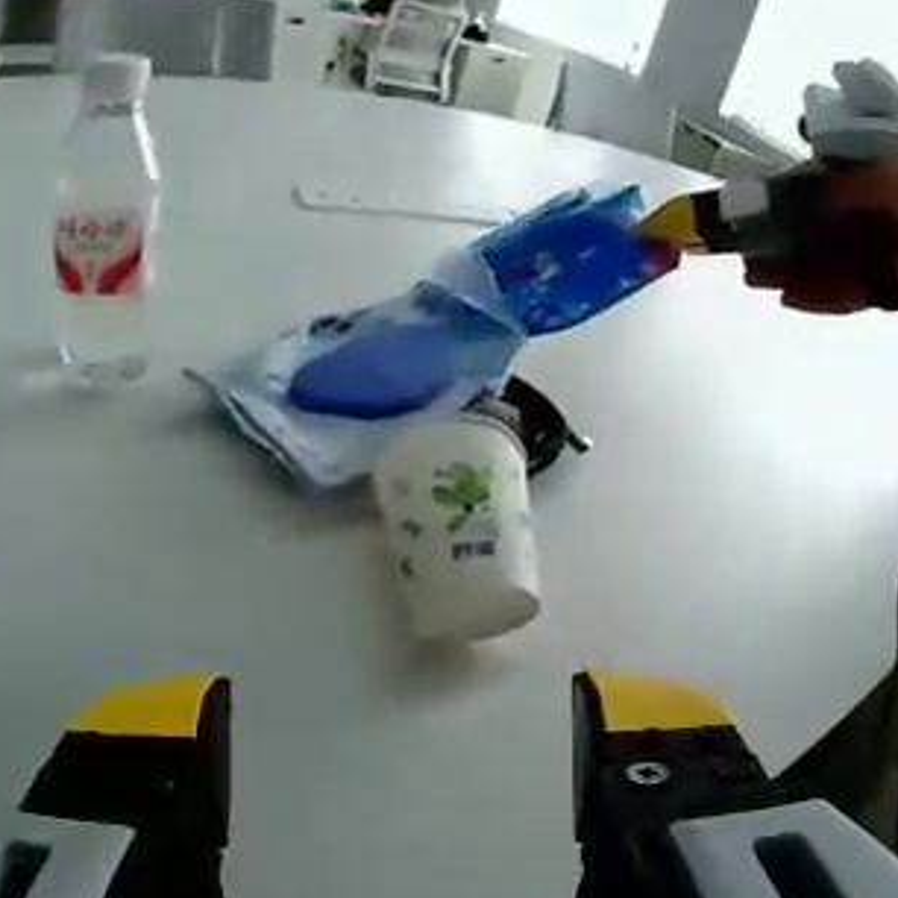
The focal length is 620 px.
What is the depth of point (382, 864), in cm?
16.8
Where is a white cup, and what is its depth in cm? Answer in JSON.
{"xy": [453, 473], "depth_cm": 24.3}
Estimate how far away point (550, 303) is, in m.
0.353
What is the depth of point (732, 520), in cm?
35.3
